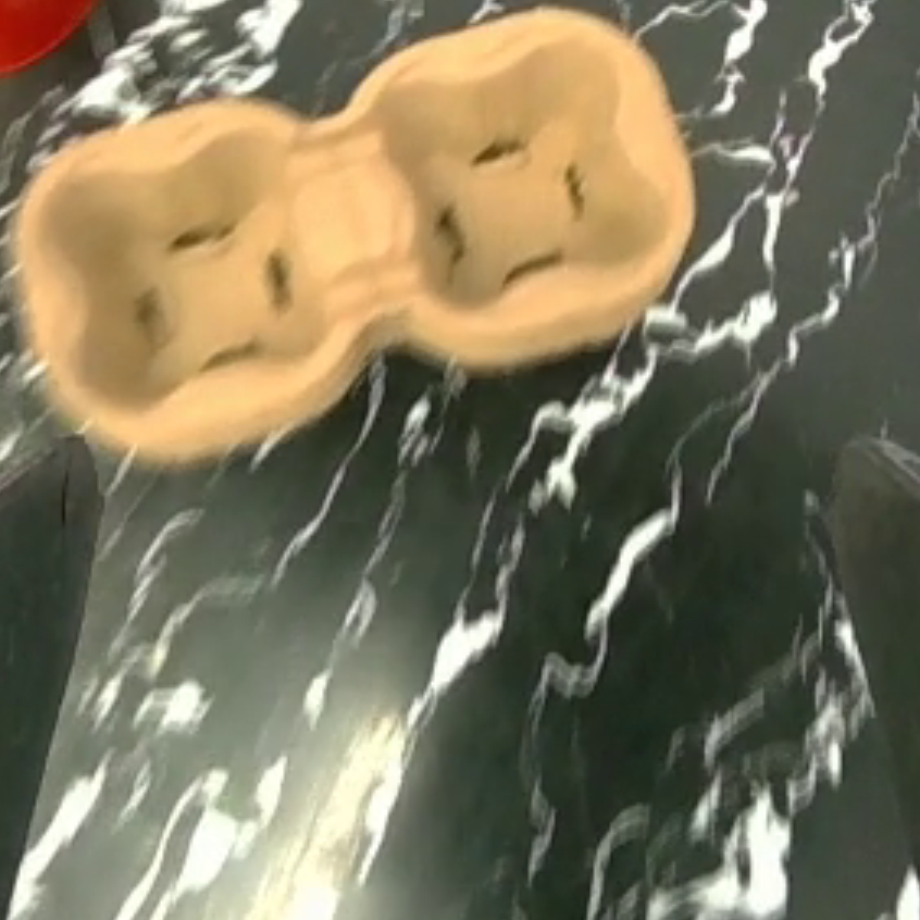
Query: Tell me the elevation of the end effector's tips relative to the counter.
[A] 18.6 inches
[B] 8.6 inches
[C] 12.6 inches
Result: C
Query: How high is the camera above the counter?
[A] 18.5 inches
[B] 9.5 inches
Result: A
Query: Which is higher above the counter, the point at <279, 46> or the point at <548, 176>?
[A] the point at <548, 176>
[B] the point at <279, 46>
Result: A
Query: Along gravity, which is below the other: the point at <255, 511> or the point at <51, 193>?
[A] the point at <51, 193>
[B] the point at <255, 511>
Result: B
